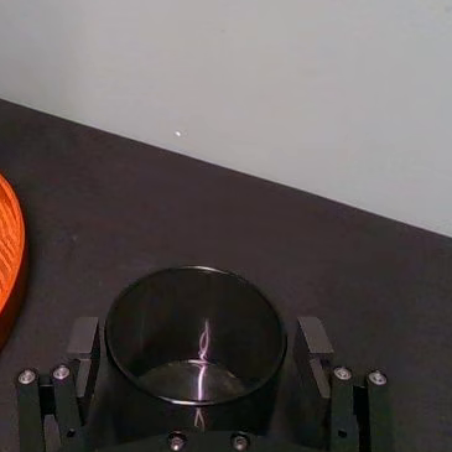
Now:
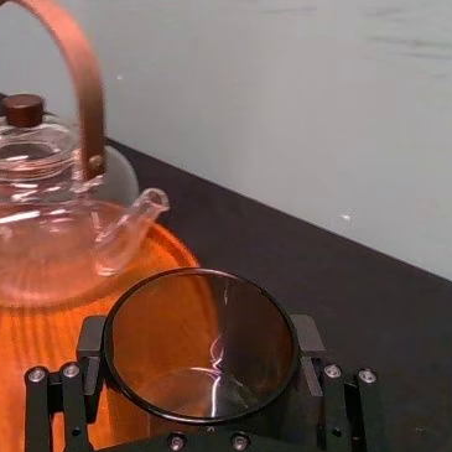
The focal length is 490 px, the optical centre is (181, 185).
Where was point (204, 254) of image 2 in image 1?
[32, 183]
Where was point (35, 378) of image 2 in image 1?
on the gripper
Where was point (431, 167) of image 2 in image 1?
[242, 74]
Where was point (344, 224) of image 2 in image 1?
[177, 141]
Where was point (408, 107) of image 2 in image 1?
[214, 15]
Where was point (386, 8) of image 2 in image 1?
out of view
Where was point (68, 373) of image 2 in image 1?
on the gripper
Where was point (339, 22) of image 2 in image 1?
out of view
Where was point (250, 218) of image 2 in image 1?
[86, 145]
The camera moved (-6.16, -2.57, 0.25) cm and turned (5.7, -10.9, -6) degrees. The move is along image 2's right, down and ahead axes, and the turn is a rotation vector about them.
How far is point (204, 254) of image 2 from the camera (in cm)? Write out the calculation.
Match in image 1: (32, 183)
Lens distortion: small
Corrected for the turn = (32, 183) rotated by (-5.7, 10.9, 6) degrees = (127, 221)
Disparity in x = 127 − 204 = -77 px
Pixels from centre = 127 − 181 = -54 px
Depth = (focal length × move right − pixels from centre × move ahead) / disparity = (490 × (-6.16) − (-54) × 0.25) / (-77) = (-3018.4 − (-13.5)) / (-77) = -3004.9 / (-77) = 39.0 cm
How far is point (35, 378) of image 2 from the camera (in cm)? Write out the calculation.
Match in image 1: it moves with the camera, so can't triangulate
Depth ≈ 15.0 cm
